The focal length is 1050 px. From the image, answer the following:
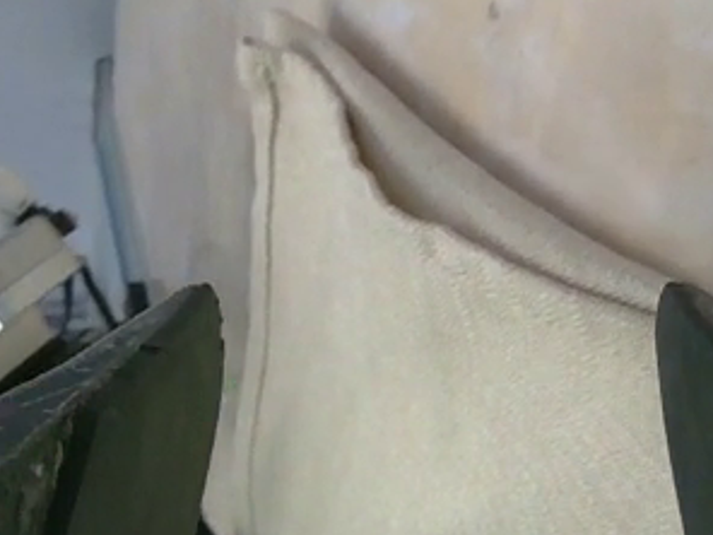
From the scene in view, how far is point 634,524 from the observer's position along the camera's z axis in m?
0.17

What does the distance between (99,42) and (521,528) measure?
65.8 cm

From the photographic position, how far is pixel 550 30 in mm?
180

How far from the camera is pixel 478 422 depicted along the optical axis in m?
0.22

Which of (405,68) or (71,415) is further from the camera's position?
(405,68)

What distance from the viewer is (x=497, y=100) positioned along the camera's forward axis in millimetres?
203

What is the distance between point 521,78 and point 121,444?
0.372ft

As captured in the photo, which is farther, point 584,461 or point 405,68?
point 405,68

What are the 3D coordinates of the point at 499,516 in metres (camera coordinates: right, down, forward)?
(0.030, 0.050, 0.214)

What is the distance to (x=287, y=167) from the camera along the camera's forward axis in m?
0.31

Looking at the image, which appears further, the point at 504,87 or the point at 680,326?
the point at 504,87

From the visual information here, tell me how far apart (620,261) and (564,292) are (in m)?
0.01

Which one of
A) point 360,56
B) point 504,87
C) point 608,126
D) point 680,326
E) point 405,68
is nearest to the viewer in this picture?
point 680,326

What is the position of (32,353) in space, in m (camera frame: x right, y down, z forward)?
(-0.110, 0.028, 0.375)

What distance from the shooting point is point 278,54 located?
12.11 inches

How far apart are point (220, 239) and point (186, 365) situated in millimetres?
335

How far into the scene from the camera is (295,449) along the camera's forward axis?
0.34m

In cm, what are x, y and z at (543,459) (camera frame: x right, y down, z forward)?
(3.5, 3.5, 19.5)

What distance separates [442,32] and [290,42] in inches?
3.42

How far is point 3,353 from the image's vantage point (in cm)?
36.3

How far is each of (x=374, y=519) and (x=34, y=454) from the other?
0.658ft

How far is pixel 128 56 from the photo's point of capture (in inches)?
26.35

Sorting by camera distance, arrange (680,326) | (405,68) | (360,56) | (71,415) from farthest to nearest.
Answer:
1. (360,56)
2. (405,68)
3. (680,326)
4. (71,415)
